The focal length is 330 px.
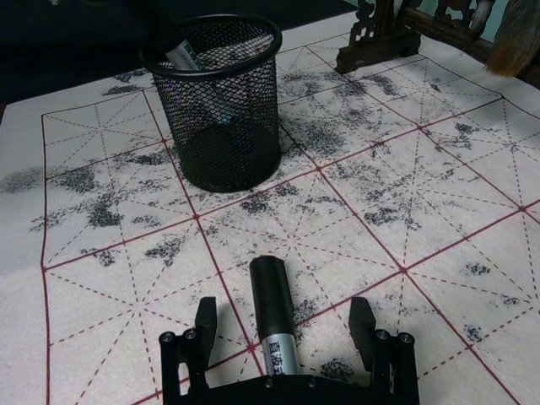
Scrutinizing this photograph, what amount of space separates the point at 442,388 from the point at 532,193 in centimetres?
15.9

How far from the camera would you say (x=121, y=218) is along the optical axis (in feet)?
0.791

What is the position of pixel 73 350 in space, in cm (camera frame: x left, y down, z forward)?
(10.6, 8.1, 18.0)

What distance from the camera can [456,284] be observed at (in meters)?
0.192

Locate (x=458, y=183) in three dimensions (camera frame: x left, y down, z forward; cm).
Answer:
(-14.0, -1.4, 24.3)

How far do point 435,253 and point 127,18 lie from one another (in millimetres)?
543

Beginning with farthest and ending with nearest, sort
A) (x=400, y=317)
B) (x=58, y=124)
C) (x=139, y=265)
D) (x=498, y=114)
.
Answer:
1. (x=58, y=124)
2. (x=498, y=114)
3. (x=139, y=265)
4. (x=400, y=317)

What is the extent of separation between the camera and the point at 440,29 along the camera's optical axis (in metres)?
0.285

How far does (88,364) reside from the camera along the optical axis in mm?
175

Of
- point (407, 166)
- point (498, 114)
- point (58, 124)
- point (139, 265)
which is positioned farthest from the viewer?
point (58, 124)

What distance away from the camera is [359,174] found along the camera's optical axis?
0.256 metres

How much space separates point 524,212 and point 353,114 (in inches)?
6.10

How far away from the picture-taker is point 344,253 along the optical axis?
0.211 m

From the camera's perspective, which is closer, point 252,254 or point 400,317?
point 400,317

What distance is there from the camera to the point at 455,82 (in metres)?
0.334

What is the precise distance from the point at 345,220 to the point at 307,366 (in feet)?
0.323

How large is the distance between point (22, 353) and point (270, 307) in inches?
5.47

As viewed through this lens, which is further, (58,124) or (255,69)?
(58,124)

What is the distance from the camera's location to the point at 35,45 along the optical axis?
46.3 centimetres

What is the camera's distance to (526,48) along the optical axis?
212 mm

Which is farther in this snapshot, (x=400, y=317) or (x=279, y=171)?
(x=279, y=171)

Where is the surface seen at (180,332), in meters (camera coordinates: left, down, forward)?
(0.048, 0.072, 0.184)

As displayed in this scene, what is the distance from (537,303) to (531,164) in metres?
0.120
